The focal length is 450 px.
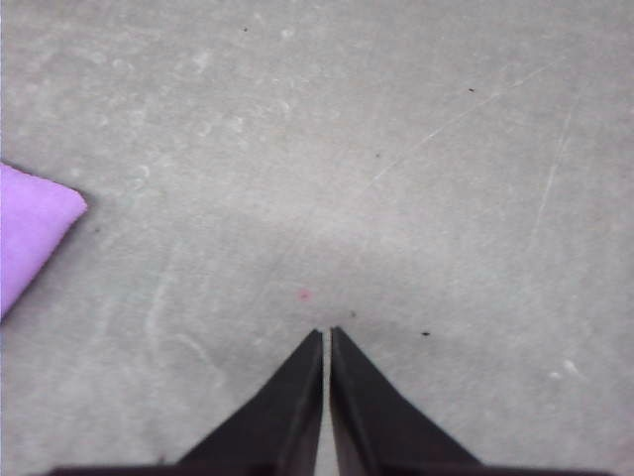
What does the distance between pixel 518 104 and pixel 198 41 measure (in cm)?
30.9

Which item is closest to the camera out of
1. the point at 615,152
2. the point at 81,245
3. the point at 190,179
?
the point at 81,245

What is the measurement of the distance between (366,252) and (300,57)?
0.211m

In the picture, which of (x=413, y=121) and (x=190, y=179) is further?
(x=413, y=121)

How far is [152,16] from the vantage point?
1.427 feet

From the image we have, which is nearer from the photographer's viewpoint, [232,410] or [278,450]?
[278,450]

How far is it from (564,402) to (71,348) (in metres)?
0.328

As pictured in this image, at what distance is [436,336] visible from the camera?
0.317 metres

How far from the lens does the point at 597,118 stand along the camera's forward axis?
0.431m

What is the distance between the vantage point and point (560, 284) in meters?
0.346

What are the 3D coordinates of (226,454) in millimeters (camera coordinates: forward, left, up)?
(69, 15, -33)

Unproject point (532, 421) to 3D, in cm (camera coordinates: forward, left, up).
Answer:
(29.8, -13.7, -12.2)

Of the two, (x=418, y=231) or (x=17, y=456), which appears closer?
(x=17, y=456)

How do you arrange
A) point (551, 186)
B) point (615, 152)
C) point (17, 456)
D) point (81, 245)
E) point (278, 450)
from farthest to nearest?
point (615, 152), point (551, 186), point (81, 245), point (17, 456), point (278, 450)

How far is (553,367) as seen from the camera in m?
0.316

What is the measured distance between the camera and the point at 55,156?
13.91 inches

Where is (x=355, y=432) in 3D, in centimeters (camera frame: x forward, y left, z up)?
(7.8, -0.5, -3.4)

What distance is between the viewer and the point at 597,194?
389 mm

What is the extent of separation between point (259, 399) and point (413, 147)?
1.111ft

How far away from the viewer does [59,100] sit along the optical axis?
378 mm

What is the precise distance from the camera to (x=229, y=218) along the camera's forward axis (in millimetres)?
343

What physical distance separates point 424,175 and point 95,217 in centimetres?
26.1

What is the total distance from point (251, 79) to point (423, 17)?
0.202m
